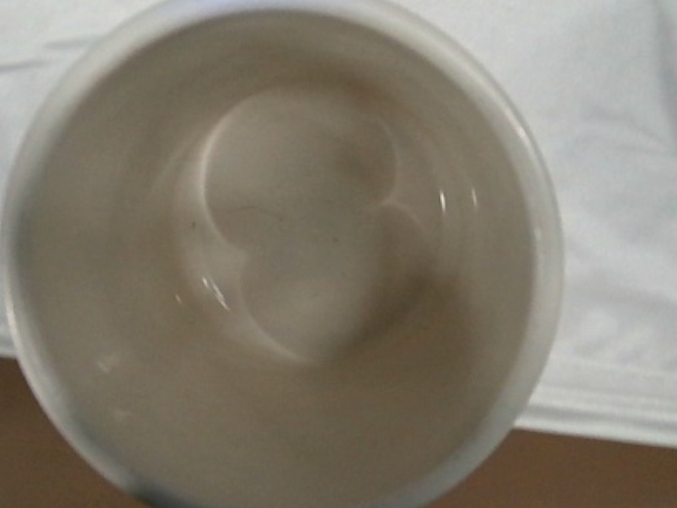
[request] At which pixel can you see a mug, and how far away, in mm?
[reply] (282, 255), 172 millimetres
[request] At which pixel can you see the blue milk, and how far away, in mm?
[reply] I don't see any blue milk in this image.
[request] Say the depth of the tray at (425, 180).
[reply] I can't tell, because I don't see any tray.
